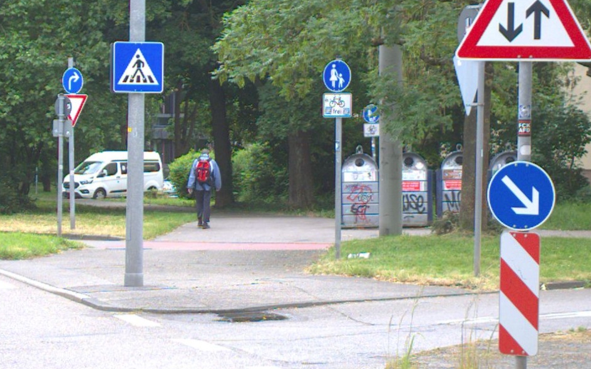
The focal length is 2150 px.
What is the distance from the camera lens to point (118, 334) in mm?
20001

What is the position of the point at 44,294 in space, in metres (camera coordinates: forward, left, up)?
(25.71, 3.02, -1.31)

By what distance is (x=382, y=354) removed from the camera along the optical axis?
58.1 feet

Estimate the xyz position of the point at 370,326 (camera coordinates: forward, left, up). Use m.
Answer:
(20.95, -0.74, -1.38)

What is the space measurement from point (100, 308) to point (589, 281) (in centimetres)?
673

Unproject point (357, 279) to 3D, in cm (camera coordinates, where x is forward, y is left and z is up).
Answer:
(2666, -76, -117)

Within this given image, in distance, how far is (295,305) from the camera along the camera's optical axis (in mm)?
23142

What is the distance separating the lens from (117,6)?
2337 inches

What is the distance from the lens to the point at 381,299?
24.2 meters

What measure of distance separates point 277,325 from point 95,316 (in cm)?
202

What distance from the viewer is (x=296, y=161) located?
72080 mm

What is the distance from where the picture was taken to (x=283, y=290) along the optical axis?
2489cm

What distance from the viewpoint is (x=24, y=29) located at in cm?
6002

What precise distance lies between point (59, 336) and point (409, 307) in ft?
16.1

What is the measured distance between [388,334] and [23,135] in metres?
41.8

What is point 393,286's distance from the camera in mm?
25506
